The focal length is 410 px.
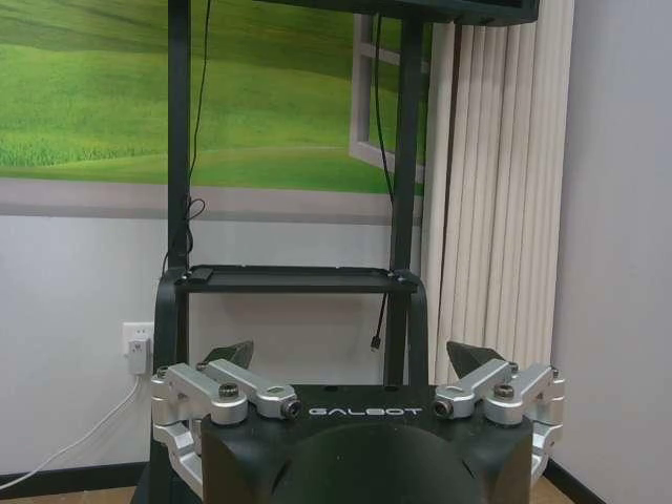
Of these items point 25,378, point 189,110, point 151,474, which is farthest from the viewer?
point 25,378

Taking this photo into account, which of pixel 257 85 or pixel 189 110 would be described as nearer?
pixel 189 110

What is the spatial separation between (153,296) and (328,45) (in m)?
0.766

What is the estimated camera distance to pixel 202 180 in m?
1.008

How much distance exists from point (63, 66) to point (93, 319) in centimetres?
58.7

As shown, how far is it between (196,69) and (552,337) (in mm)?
1158

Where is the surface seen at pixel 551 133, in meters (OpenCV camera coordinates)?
(0.563, -0.312, 1.042)

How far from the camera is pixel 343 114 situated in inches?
41.94

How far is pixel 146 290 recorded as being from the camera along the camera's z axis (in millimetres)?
1010

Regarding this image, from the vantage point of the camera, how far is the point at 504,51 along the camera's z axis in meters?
0.999

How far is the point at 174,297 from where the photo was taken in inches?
31.57

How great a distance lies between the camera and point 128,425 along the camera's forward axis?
104.0 centimetres

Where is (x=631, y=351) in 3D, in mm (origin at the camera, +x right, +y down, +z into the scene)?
(674, 214, 915)

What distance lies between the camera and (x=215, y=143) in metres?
1.004

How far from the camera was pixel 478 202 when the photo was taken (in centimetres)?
102.2

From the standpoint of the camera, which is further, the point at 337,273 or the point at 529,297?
the point at 529,297

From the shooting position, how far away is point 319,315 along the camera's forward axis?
111.9 centimetres

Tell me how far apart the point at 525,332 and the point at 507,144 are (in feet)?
1.616

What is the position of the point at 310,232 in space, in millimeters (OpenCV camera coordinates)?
(-56, -61, 1084)

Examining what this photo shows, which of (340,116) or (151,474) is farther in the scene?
(340,116)

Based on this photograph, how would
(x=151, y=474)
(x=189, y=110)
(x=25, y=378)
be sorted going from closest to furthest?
(x=151, y=474) → (x=189, y=110) → (x=25, y=378)

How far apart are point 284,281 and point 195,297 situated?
334 millimetres

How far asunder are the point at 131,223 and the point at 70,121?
0.262 m
